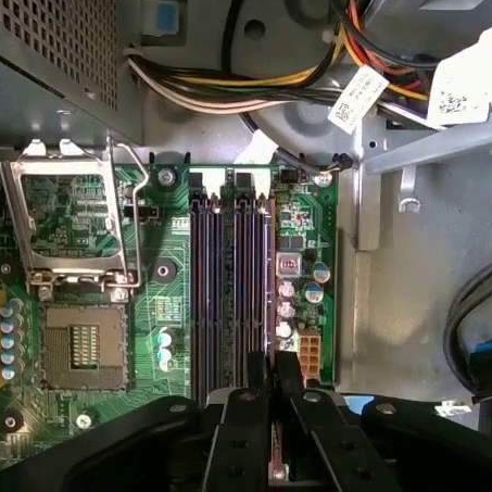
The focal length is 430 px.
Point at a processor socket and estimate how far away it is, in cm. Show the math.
Pixel: (86, 345)
Edge pixels: (43, 347), (126, 347)
Span in pixels = 126 - 43 = 83 px
Physical span ~ 3.9 cm
Depth = focal length * physical span / span in pixels = 430 * 3.9 / 83 = 20.2 cm
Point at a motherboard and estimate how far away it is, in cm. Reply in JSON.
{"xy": [161, 264], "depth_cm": 20.1}
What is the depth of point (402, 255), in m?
0.216
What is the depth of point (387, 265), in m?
0.216
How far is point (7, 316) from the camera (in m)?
0.195
